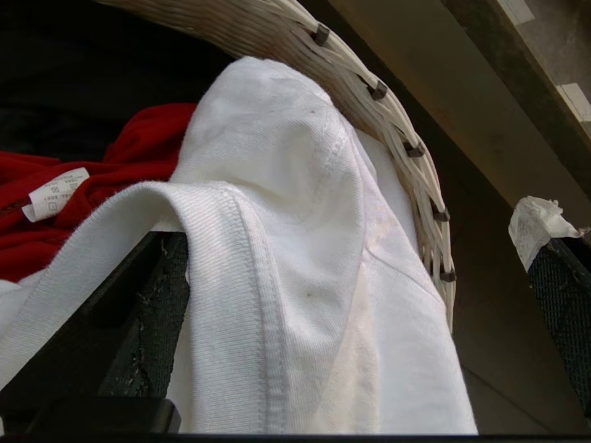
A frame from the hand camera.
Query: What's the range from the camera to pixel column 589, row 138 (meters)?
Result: About 0.348 m from the camera.
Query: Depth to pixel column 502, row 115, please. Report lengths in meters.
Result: About 0.410 m.
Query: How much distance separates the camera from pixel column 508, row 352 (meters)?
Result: I'd say 0.738 m.
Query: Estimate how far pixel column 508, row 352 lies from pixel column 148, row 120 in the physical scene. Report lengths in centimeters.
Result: Close to 77.9 cm.
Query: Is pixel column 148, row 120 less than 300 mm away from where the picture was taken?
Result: yes
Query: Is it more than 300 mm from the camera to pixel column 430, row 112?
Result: yes
